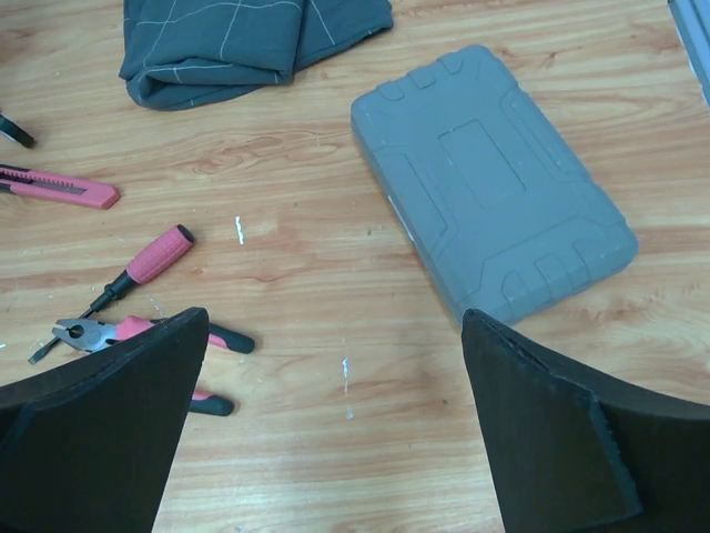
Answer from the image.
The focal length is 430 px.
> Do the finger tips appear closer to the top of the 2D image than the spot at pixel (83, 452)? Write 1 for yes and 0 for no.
1.
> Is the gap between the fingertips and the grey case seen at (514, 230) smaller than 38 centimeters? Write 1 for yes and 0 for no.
1
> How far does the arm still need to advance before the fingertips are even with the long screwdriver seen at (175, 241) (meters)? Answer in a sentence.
Along the tool axis, the long screwdriver seen at (175, 241) sits beyond the tool tip by 0.150 meters.
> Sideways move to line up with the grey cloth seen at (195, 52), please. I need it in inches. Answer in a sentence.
The side offset from the fingertips to the grey cloth seen at (195, 52) works out to 5.2 inches to the left.
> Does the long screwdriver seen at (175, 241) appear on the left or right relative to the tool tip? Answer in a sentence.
The side of the gripper that the long screwdriver seen at (175, 241) is on is the left.
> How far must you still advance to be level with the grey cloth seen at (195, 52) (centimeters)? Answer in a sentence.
The remaining forward travel before the fingers are even with the grey cloth seen at (195, 52) is 30.8 centimeters.
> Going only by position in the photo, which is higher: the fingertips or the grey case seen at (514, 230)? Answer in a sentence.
In the photo, the grey case seen at (514, 230) appears higher than the fingertips.
